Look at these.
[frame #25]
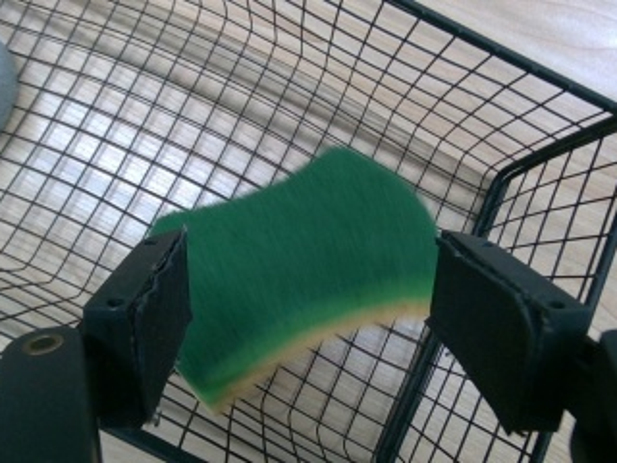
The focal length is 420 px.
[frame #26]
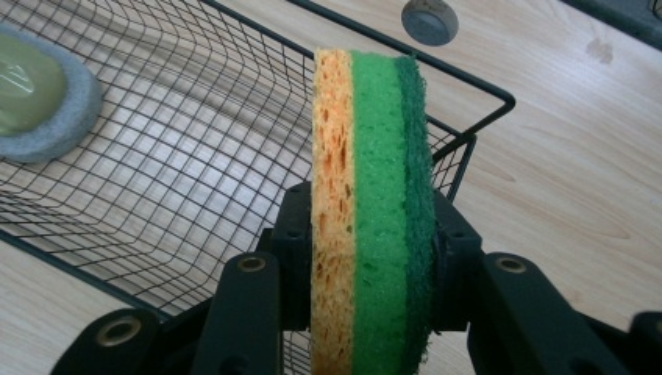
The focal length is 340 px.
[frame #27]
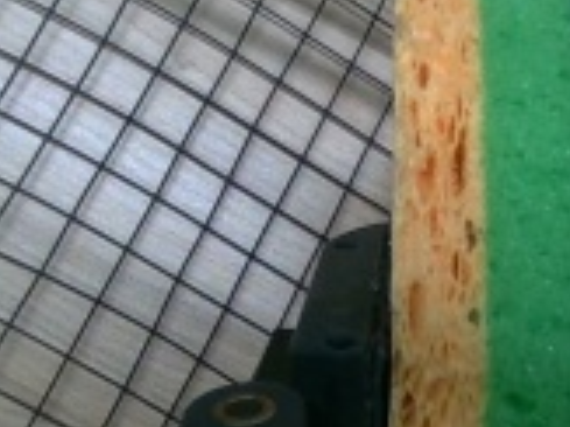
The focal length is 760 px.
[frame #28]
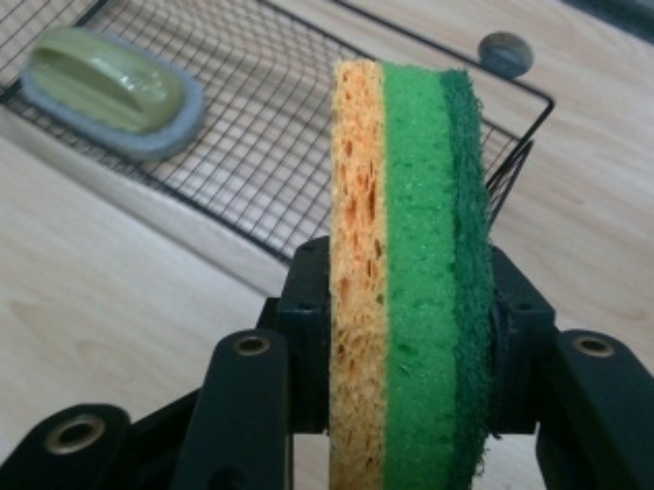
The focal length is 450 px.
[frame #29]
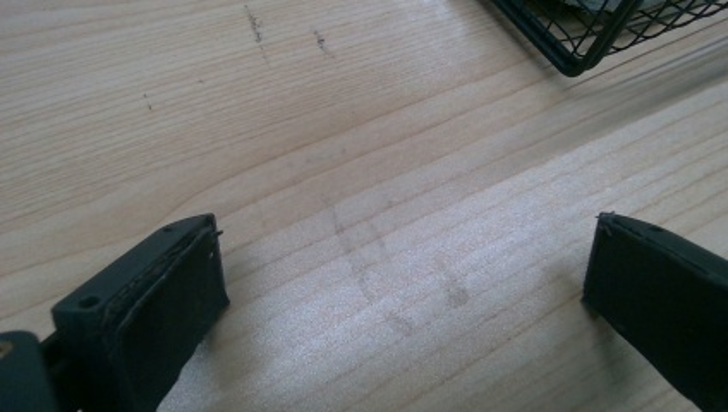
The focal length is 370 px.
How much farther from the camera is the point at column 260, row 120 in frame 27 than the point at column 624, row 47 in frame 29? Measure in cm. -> 4.6
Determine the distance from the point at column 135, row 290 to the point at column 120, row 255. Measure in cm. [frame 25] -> 12.4
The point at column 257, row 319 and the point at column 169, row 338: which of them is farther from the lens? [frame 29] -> point at column 257, row 319
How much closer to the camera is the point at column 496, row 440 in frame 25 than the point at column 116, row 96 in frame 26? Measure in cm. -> 5.4
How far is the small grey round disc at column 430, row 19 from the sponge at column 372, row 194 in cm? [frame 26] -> 27.9
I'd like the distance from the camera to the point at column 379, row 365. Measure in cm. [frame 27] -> 7.7
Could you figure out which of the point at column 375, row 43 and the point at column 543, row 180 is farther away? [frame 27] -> point at column 375, row 43
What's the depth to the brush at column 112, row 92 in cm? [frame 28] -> 32.8
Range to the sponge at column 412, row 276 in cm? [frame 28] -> 7.2
